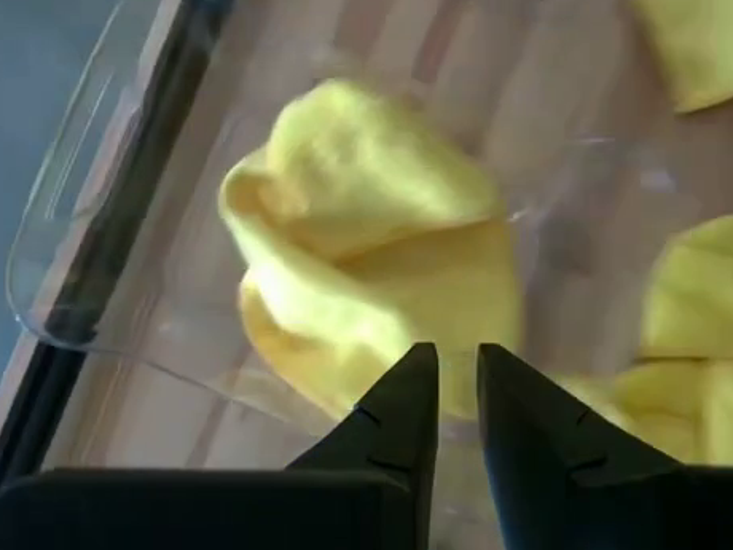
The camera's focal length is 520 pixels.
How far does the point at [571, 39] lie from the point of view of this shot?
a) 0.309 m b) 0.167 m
a) 0.309 m
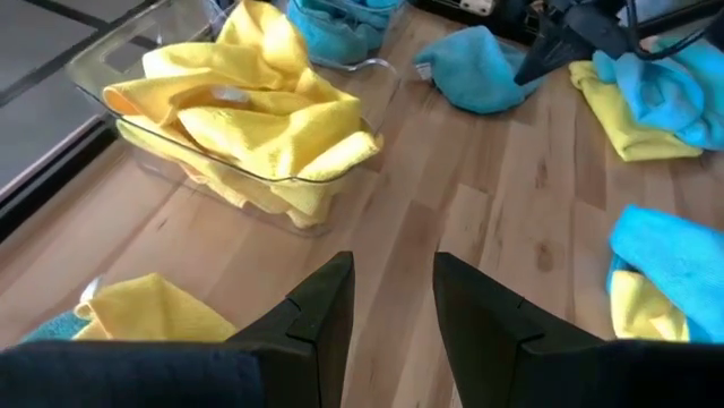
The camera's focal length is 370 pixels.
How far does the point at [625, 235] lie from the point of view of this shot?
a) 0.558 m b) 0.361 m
b) 0.361 m
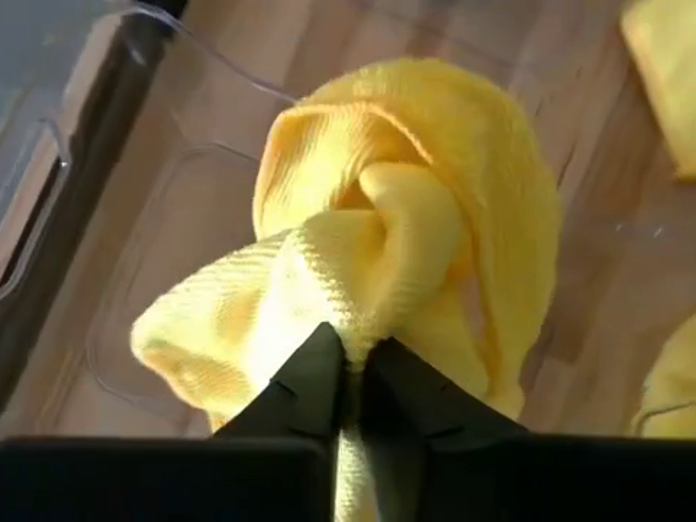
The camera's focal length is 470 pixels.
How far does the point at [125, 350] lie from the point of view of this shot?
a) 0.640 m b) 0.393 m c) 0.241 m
c) 0.241 m
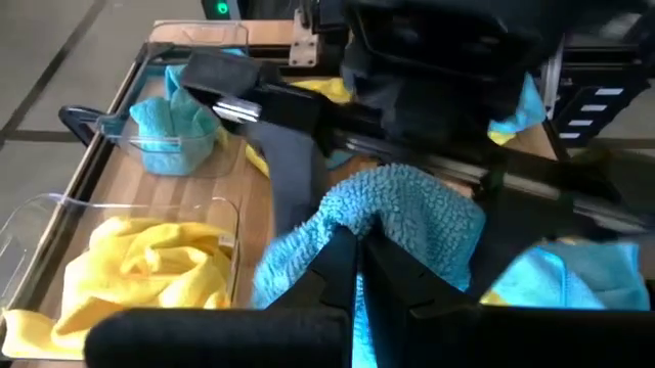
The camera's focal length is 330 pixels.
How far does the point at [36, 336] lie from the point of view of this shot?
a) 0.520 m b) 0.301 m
b) 0.301 m
